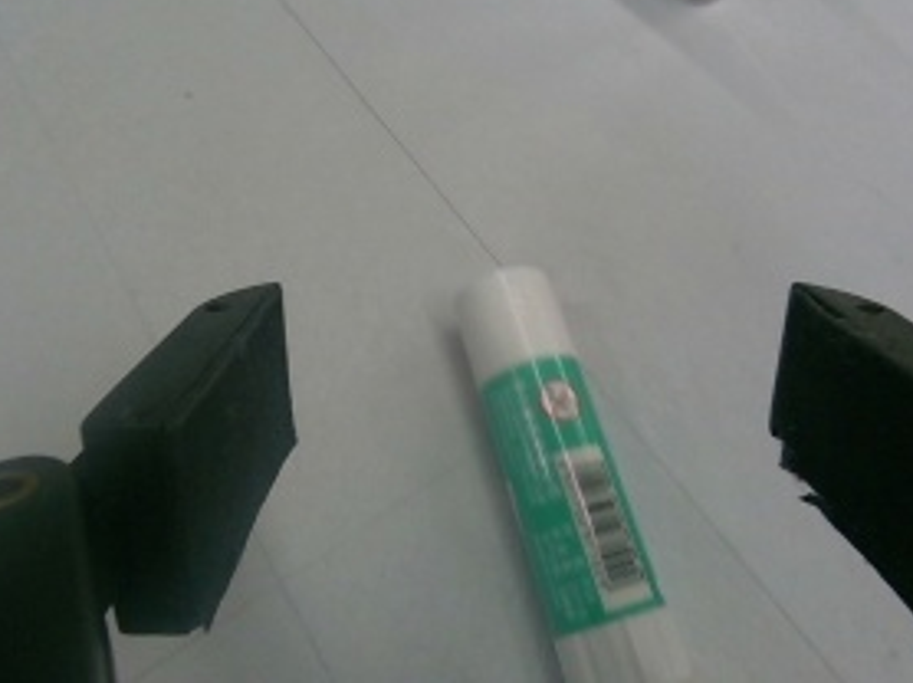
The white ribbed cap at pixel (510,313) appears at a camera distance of 171 mm.
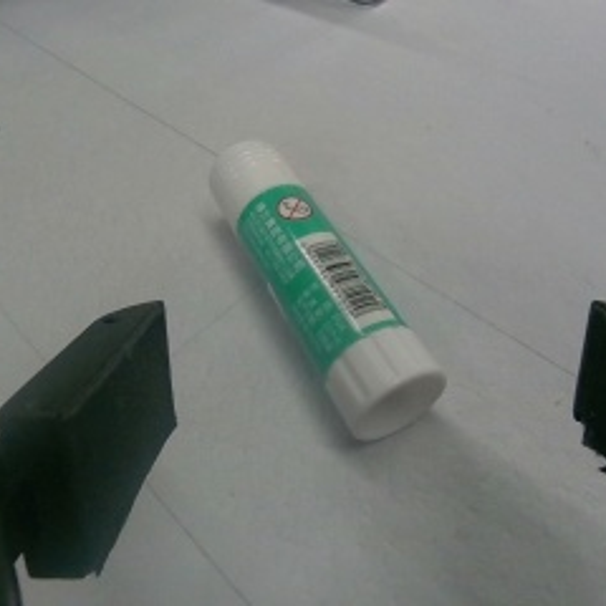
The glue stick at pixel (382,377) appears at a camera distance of 120 mm.
